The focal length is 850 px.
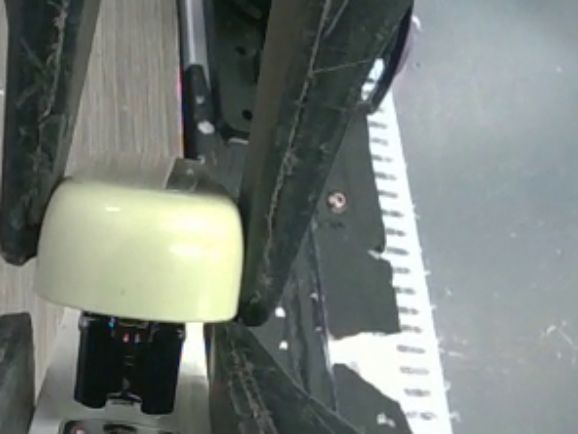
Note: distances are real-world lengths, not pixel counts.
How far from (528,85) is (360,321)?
0.773ft

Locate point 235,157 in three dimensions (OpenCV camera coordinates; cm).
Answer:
(-2.9, -3.1, 43.9)

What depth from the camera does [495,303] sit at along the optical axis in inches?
19.15

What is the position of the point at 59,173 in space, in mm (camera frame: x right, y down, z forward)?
(-32, -6, 114)

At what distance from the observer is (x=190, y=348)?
0.444 ft

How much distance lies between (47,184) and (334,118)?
39 millimetres

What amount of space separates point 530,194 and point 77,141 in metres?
0.28

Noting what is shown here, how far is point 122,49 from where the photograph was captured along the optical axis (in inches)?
16.90

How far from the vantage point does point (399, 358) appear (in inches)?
17.17

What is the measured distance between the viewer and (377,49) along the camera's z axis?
110 millimetres

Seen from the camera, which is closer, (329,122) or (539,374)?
(329,122)

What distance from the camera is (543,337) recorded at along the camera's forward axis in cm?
49.4

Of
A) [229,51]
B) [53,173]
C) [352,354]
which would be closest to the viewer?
[53,173]

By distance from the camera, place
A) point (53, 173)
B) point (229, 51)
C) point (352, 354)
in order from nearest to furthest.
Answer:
point (53, 173) → point (352, 354) → point (229, 51)

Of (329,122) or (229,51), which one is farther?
(229,51)

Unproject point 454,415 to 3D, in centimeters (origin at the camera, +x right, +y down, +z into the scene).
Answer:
(7.9, 9.9, 44.0)

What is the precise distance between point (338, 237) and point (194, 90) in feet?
0.35

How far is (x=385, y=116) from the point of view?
505mm

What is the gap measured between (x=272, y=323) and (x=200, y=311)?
301mm

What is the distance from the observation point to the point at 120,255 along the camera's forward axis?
0.352ft

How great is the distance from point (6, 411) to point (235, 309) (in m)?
0.03

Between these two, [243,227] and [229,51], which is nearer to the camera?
[243,227]

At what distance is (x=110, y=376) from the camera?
12.7cm
